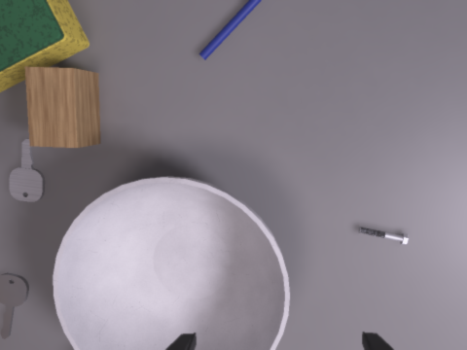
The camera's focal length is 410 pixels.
1. How much should the hand move up or down, in its own frame, to line up with the key @ (26, 178)? Answer in a sentence.
In tool coordinates, the vertical delta from the gripper's pointing axis to the key @ (26, 178) is 3.9cm up.
2. If we only count the gripper's forward direction, how far is the bowl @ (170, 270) from the fingertips? Answer in a sentence.
Moving straight along its axis, the tool tip reaches the level of the bowl after 16.0cm.
3. How far is the block @ (62, 107) from the end effector fingertips? Answer in a sentence.
Measured at the fingertips, my distance to the block @ (62, 107) is 21.2cm.
4. Tell me the sideways offset of the bowl relative to the end effector. Answer in a sentence.
The off-center distance of the bowl from the gripper centerline is 8.4cm left.
5. how far forward along the tool axis is the sponge @ (15, 42) relative to the finger tips
Answer in a sentence.
To be level with the sponge @ (15, 42), the gripper must still advance 12.1cm.
6. Give the horizontal offset in the image from the fingertips to the sponge @ (15, 42). Answer in a sentence.
In the left-right direction, the sponge @ (15, 42) is displaced from the claw by 16.7cm left.
7. to point at the spot at (191, 96) how must the gripper move in left right and up down
Answer in a sentence.
The alignment correction needed for the spot at (191, 96) in the gripper's frame is 6.4cm left and 10.0cm up.
